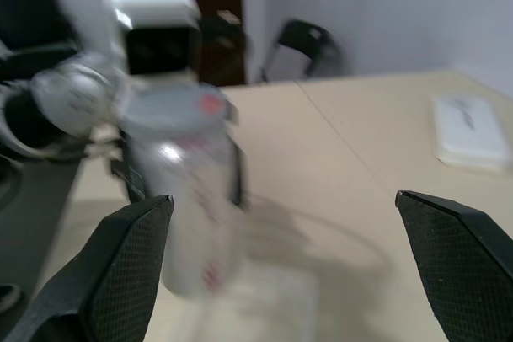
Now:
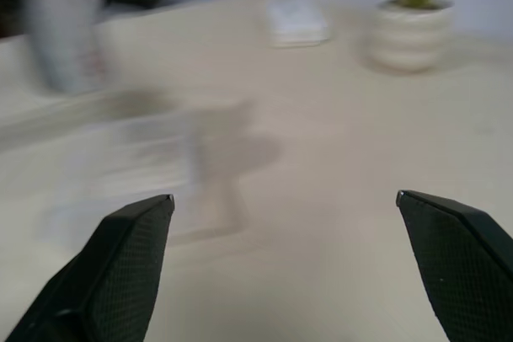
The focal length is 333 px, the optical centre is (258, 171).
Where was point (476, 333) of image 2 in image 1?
on the gripper
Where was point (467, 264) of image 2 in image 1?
on the gripper
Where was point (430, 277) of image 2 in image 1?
on the gripper
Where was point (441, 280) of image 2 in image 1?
on the gripper
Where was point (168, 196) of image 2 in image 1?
on the gripper
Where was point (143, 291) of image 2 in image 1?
on the gripper
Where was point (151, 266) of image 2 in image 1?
on the gripper
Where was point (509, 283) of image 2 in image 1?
on the gripper
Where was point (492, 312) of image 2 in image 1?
on the gripper
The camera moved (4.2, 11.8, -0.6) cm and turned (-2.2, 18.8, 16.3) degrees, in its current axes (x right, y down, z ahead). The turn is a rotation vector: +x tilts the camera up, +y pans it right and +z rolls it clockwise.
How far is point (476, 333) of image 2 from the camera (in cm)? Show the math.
Match in image 1: it moves with the camera, so can't triangulate
Estimated depth ≈ 6.7 cm
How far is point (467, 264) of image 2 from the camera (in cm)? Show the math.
Match in image 1: it moves with the camera, so can't triangulate
Estimated depth ≈ 7.0 cm
